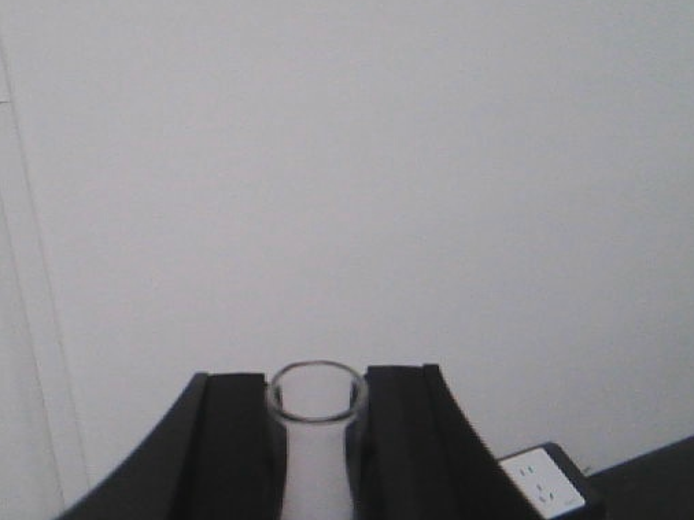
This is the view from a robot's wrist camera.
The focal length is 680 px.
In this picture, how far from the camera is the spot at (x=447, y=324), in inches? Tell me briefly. Measured from the camera, the spot at (x=447, y=324) is 32.4 in away.
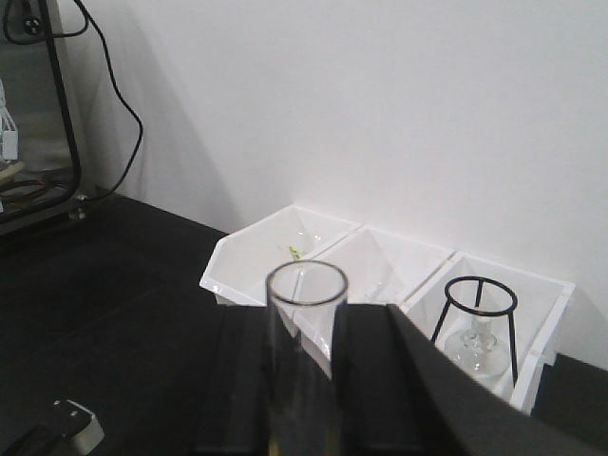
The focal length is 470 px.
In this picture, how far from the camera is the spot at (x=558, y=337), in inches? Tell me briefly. Measured from the camera, the spot at (x=558, y=337) is 25.0 in away.
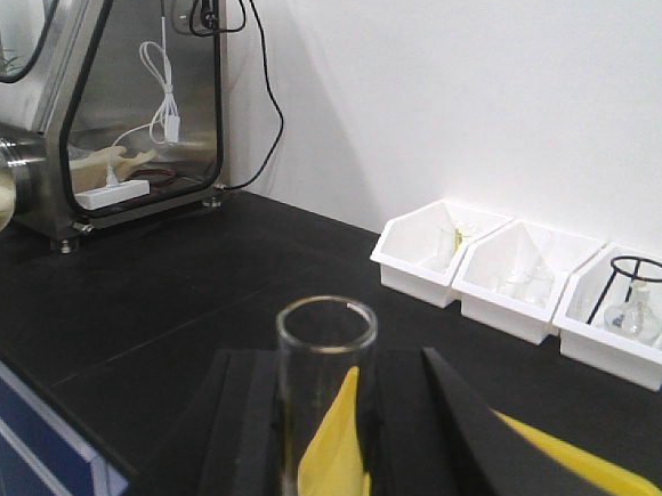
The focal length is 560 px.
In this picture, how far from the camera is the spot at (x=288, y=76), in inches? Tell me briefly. Measured from the camera, the spot at (x=288, y=76) is 51.1 in away.
